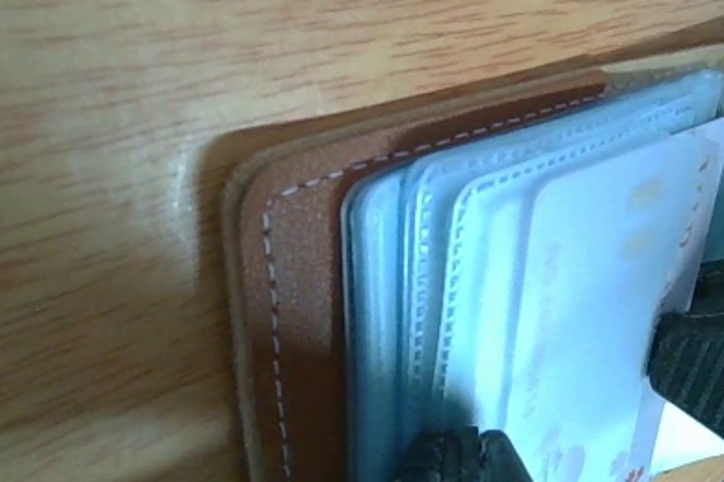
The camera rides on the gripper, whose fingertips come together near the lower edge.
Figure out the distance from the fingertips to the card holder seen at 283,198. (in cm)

4.7

